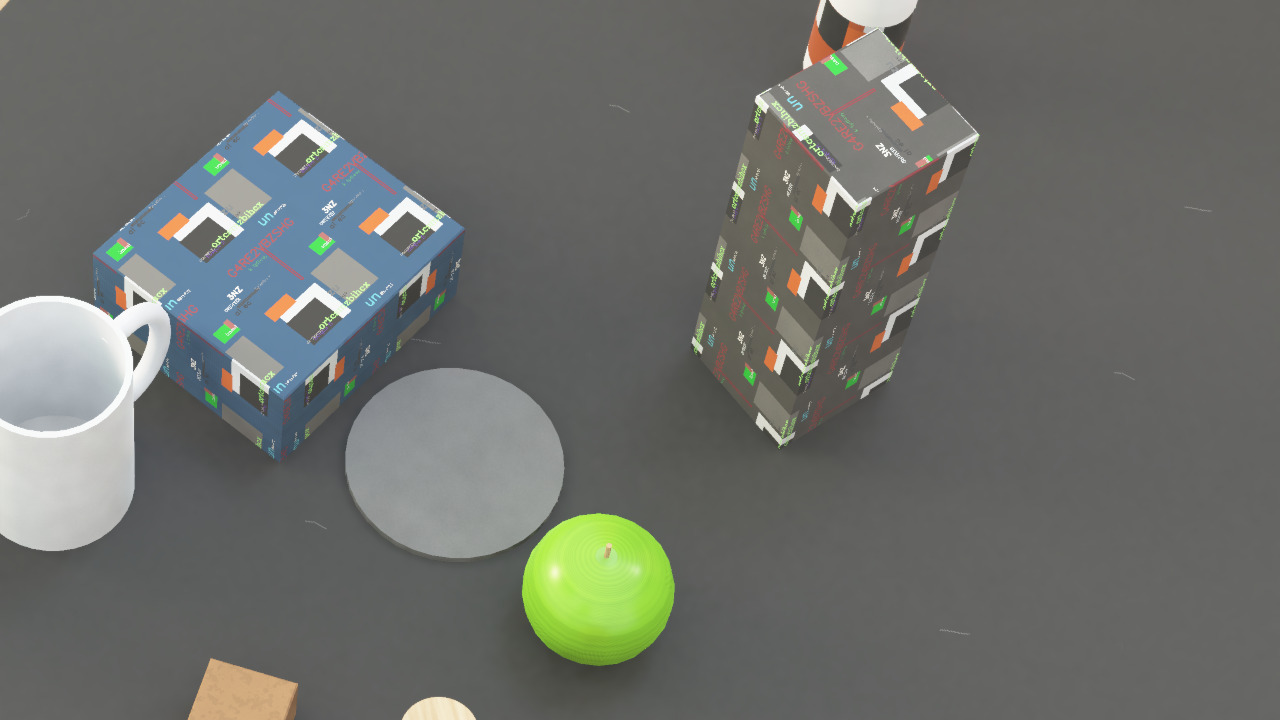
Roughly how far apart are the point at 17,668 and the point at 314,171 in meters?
0.28

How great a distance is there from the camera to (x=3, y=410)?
1.49 meters

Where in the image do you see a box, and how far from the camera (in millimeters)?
(830,235), 1413 millimeters

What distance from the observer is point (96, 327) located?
4.721 feet

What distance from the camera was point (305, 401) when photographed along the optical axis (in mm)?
1496

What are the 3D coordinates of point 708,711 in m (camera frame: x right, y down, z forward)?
(0.032, 0.163, 1.480)

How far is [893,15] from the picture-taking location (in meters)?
1.61

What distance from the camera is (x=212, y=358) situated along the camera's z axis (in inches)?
58.69

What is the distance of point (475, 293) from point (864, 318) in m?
0.21

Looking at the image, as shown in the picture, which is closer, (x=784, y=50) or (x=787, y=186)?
(x=787, y=186)

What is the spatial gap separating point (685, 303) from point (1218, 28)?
14.03 inches

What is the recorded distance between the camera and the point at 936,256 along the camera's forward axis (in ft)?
5.36

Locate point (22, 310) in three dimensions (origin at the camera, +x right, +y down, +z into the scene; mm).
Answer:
(-276, -22, 1430)

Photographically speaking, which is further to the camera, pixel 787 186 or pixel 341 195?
pixel 341 195

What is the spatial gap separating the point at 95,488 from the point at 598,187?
0.32 metres

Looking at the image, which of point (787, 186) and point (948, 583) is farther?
point (948, 583)

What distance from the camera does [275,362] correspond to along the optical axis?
4.855 ft

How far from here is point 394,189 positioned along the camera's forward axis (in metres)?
1.54
